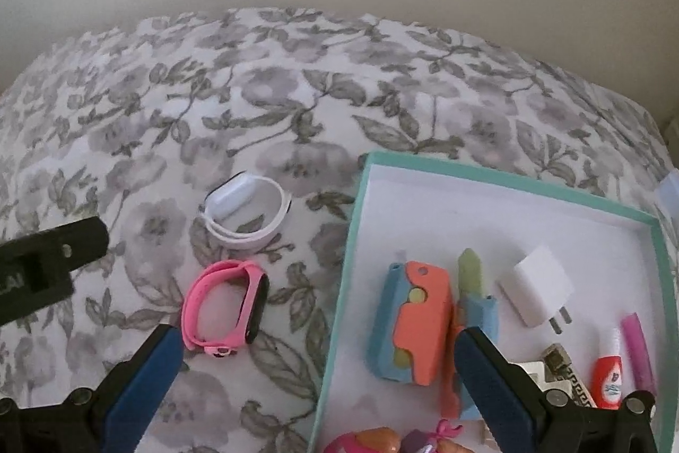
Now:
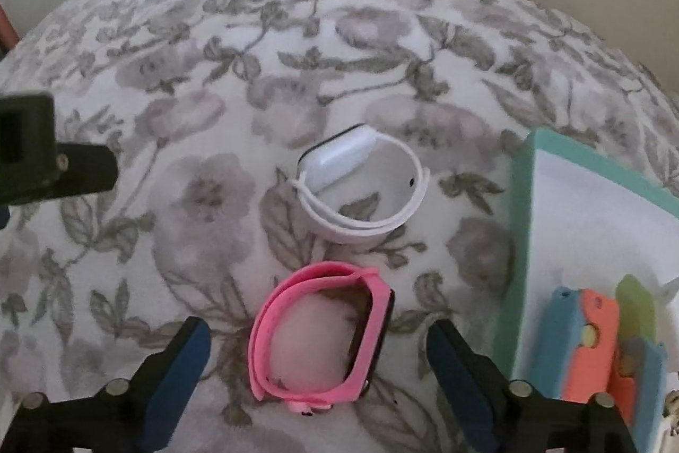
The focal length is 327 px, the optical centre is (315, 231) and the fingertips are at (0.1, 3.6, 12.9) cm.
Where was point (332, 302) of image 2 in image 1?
[231, 286]
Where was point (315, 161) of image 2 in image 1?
[213, 200]
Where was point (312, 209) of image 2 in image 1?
[214, 230]
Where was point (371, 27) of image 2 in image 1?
[266, 89]
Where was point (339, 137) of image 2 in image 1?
[228, 183]
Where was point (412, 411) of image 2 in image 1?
[289, 355]
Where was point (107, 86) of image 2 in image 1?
[83, 150]
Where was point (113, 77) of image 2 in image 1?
[86, 143]
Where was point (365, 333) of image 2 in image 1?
[245, 301]
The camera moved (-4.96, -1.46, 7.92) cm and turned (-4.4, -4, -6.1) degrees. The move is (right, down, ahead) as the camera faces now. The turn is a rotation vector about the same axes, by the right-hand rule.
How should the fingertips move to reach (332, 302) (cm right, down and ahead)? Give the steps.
Same point in image 1: (231, 286)
Lens distortion: small
Without the rotation = (231, 286) rotated by (4.4, 4, 6.1) degrees = (252, 252)
Parallax in x = 252 - 332 = -80 px
Pixels from centre = 252 - 315 = -63 px
Depth = (focal length · move right - pixels from centre · move ahead) / parallax = (327 · (-4.96) - (-63) · 7.92) / (-80) = (-1621.92 - (-498.96)) / (-80) = -1122.96 / (-80) = 14.0 cm
Right of the camera = (x - centre x) · depth / focal length = (332 - 315) · 14.0 / 327 = 0.7 cm
Down from the camera = (y - centre y) · depth / focal length = (302 - 231) · 14.0 / 327 = 3.0 cm
From the fingertips = (right, down, depth) - fingertips = (0.7, 3.0, 14.0) - (0.1, 3.6, 12.9) = (0.6, -0.6, 1.1) cm
Would the fingertips close on that exact spot? maybe
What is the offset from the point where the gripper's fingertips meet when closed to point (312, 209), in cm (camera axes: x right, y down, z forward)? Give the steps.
Same point in image 1: (214, 230)
Lens distortion: too large to triangulate
Depth ≈ 12.9 cm
Right of the camera = (x - centre x) · depth / focal length = (312 - 315) · 12.9 / 327 = -0.1 cm
Down from the camera = (y - centre y) · depth / focal length = (209 - 231) · 12.9 / 327 = -0.9 cm
From the fingertips = (right, down, depth) - fingertips = (-0.1, -0.9, 12.9) - (0.1, 3.6, 12.9) = (-0.2, -4.5, 0.0) cm
Would the fingertips close on that exact spot? no
